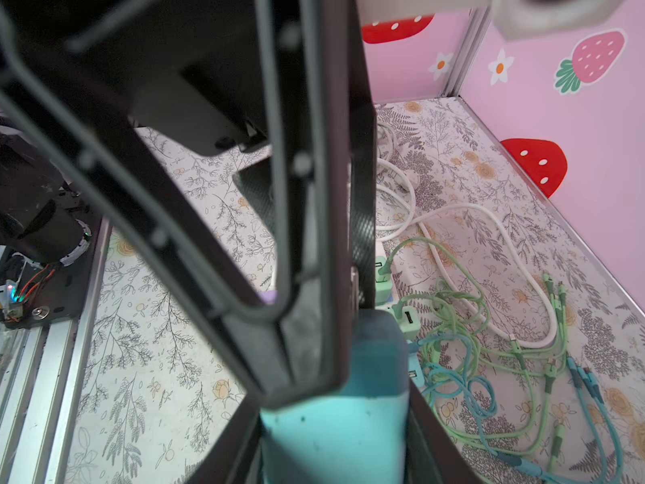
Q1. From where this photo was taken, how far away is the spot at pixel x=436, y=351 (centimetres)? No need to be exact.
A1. It's about 33 centimetres away.

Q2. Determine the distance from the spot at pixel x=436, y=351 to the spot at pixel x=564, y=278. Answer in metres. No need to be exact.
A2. Approximately 0.24 metres.

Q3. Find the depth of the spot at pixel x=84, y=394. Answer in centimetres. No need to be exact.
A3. The camera is 30 centimetres from the spot at pixel x=84, y=394.

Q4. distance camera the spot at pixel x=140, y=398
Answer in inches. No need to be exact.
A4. I'd estimate 12 inches.

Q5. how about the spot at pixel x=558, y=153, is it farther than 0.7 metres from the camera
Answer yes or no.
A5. no

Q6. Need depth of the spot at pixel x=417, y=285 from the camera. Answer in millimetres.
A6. 381 millimetres from the camera.

